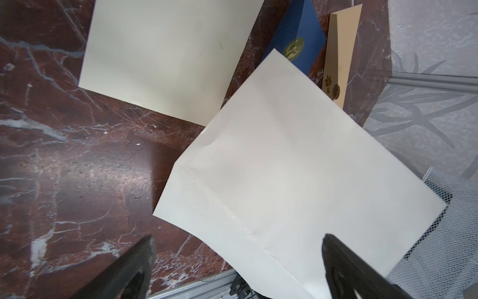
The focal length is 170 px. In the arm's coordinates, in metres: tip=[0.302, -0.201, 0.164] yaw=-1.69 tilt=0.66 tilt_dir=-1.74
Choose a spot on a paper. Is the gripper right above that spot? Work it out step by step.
Paper: at (163, 53)
Spot straight below the gripper: (186, 177)
Offset right in the picture ≈ 0.022 m, after correcting for the viewing angle (in raw pixels, the point is left of the landing spot)
Offset up in the picture ≈ 0.089 m
Picture right, in the arm's axes = (cos(yaw), sin(yaw)) = (cos(-1.69), sin(-1.69)) = (-0.119, -0.993)
Picture up, in the arm's axes = (-sin(yaw), cos(yaw)) = (0.993, -0.119)
Move = offset right × picture right + offset up × picture up = 0.022 × (-0.119, -0.993) + 0.089 × (0.993, -0.119) = (0.086, -0.032) m
Target = tip + move = (0.302, -0.201) + (0.086, -0.032) = (0.388, -0.233) m
Distance to move = √(0.086² + (-0.032)²) = 0.092 m
Lined up (within 0.02 m)? 0.092 ≥ 0.02, so no
